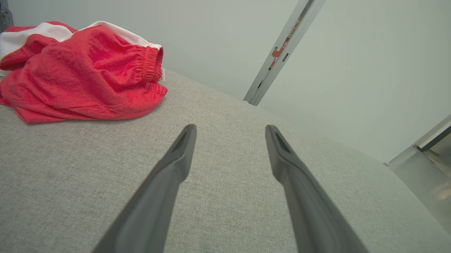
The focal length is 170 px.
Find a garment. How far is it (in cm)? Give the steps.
Location: (84, 74)
Opposite edges: (80, 29), (84, 120)
Span in the image = √((84 - 80)² + (120 - 29)²) = 91 px
True span ≈ 11.1 cm
Depth = focal length · true span / span in the image = 170 · 11.1 / 91 = 20.7 cm
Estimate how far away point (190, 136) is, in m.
0.093
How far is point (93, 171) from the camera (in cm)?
17.5
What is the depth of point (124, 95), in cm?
22.4
